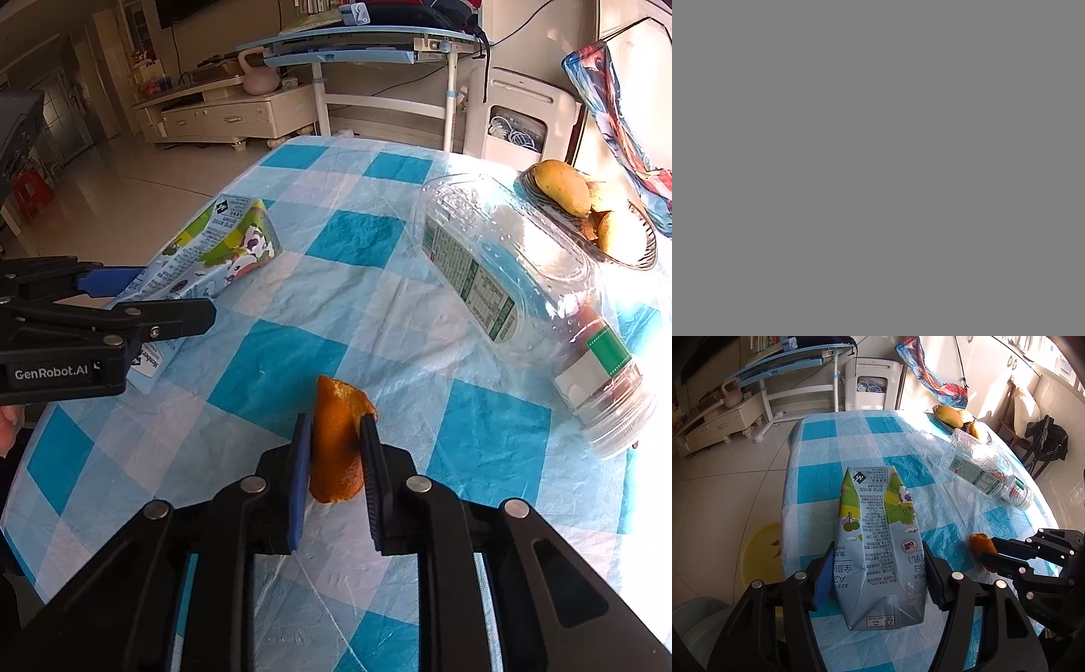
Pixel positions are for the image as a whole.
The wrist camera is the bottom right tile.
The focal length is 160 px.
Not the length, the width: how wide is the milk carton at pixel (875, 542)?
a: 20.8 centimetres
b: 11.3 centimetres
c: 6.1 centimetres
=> c
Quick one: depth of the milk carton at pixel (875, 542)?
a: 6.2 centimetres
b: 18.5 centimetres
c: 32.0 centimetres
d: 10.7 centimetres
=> d
